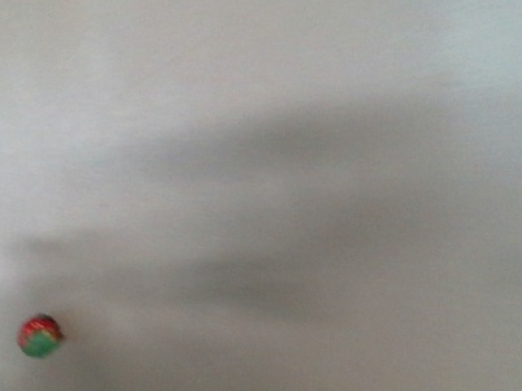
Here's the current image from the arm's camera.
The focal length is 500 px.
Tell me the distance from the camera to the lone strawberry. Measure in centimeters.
41.3 centimeters.

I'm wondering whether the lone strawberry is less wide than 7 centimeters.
Yes.

